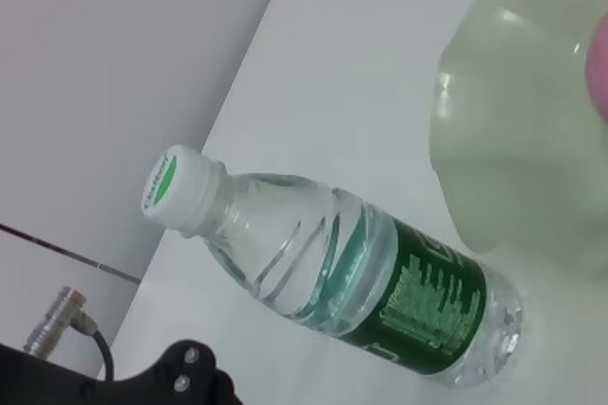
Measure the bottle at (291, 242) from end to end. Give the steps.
True size ~ 18.0 cm
Edge pixels: (149, 178), (516, 345)
Size in the image = sqrt((516 - 149)**2 + (345 - 178)**2) = 403 px
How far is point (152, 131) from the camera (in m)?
0.88
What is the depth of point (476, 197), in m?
0.45
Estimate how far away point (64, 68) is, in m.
0.83
